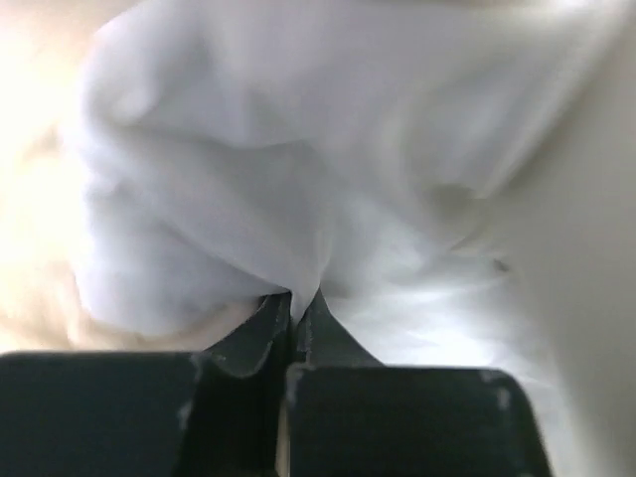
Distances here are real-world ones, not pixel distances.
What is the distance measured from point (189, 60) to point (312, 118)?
39 mm

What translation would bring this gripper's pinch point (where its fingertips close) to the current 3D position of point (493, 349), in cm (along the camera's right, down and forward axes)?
(7.6, 2.5, 0.3)

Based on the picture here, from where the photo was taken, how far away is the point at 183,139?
116mm

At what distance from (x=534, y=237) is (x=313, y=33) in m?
0.104

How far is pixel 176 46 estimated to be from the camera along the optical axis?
0.340 feet

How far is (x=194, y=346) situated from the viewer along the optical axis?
136 mm

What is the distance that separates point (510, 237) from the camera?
0.477 feet

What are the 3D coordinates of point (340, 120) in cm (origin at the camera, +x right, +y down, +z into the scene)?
(0.8, -3.8, 12.3)

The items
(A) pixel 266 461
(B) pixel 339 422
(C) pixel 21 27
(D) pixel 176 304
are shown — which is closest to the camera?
(B) pixel 339 422

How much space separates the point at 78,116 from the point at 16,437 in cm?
9.9

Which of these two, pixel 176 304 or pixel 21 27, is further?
pixel 176 304

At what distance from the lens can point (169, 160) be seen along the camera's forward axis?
0.377ft

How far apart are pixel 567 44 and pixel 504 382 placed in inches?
5.00

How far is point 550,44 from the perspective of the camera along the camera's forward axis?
11.7 centimetres

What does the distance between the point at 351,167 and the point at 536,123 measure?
0.206 feet

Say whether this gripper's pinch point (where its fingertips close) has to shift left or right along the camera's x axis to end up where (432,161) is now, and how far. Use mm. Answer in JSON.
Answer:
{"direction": "right", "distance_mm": 45}

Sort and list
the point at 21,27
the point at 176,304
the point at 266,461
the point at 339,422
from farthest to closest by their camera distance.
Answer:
the point at 176,304 → the point at 21,27 → the point at 266,461 → the point at 339,422

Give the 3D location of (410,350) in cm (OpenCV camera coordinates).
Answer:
(3.9, 4.5, 15.9)

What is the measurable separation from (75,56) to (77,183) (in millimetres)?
34

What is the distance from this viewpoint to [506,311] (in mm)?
151

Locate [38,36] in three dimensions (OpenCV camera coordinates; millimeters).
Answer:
(-70, -51, 96)

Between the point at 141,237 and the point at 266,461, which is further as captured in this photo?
the point at 141,237

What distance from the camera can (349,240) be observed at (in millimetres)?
145

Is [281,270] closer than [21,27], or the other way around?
[21,27]

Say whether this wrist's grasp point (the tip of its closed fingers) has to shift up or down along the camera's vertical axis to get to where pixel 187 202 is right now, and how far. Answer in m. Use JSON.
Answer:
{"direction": "up", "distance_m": 0.030}

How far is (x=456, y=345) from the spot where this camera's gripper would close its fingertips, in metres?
0.067

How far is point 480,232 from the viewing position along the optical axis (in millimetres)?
148
